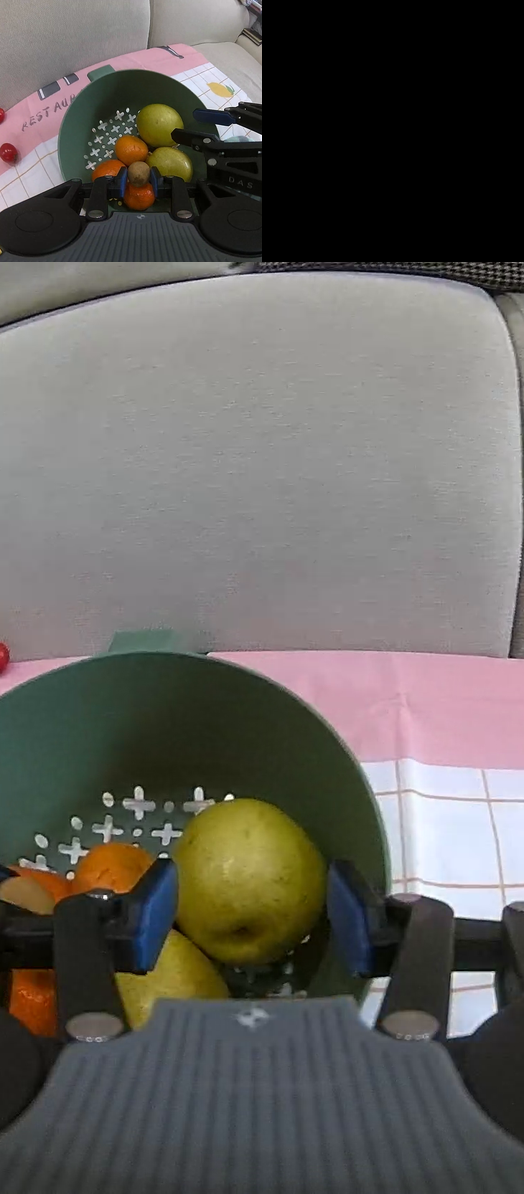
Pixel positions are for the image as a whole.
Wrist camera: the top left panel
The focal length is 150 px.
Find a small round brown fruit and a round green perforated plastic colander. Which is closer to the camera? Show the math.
Small round brown fruit: at (138, 174), depth ≈ 14.1 cm
Round green perforated plastic colander: at (103, 95), depth ≈ 18.3 cm
Depths: 14.1 < 18.3
Answer: small round brown fruit
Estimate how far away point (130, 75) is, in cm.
18.0
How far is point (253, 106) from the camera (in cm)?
14.4
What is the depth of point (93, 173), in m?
0.171
